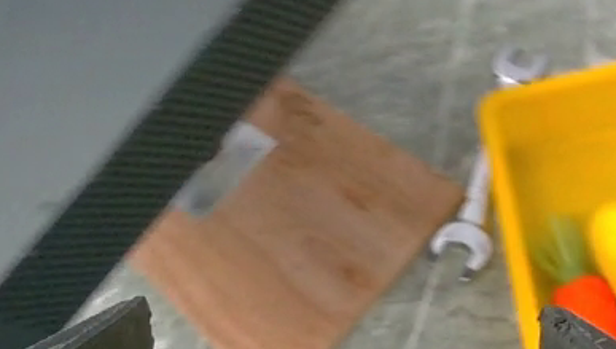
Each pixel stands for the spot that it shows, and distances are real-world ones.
Point (373, 239) lies at a distance from point (608, 80) of about 21.0 cm.
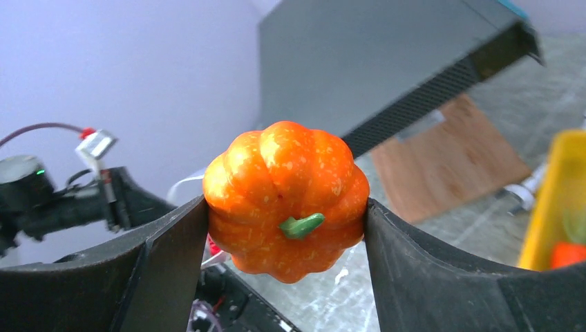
Point (428, 231) lies at a distance from point (202, 86) of about 72.7 cm.
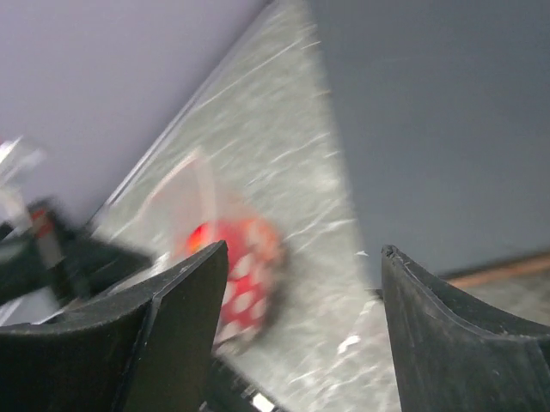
Point (504, 117) lies at a distance from point (164, 212) of about 37.1 cm.
